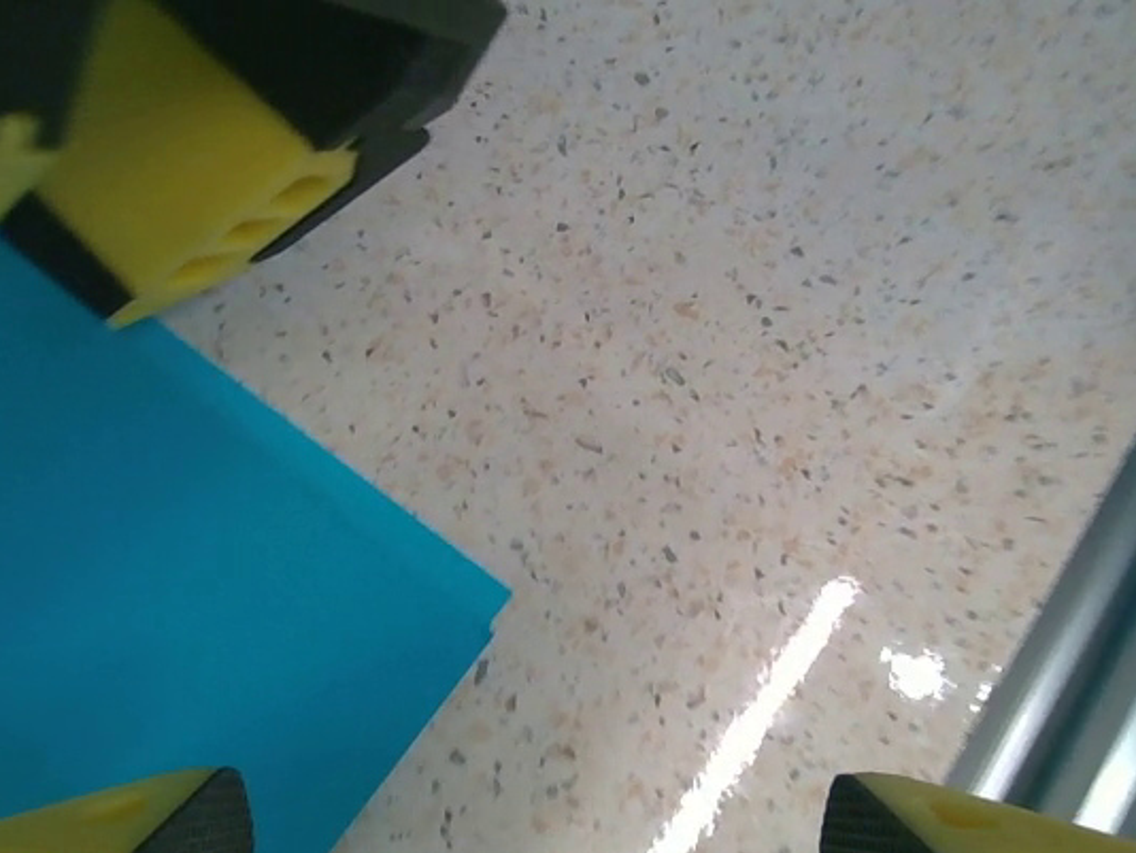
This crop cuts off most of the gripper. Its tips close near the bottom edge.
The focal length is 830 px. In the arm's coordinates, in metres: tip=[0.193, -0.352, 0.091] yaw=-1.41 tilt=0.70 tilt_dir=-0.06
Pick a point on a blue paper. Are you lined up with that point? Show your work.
Blue paper: pixel (113, 575)
Going straight down, the gripper lands at: (466, 757)
Gap right in the picture ~ -0.072 m
Gap up in the picture ~ 0.036 m
Picture right, in the arm's axes = (cos(yaw), sin(yaw)) = (cos(-1.41), sin(-1.41)) = (0.160, -0.987)
Picture up, in the arm's axes = (-sin(yaw), cos(yaw)) = (0.987, 0.160)
Move = gap right * picture right + gap up * picture up = -0.072 * (0.160, -0.987) + 0.036 * (0.987, 0.160) = (0.024, 0.077) m
Target = tip + move = (0.193, -0.352) + (0.024, 0.077) = (0.217, -0.275) m
Distance to move = sqrt(0.024**2 + 0.077**2) = 0.081 m
Lined up (within 0.02 m)? 0.081 >= 0.02, so no
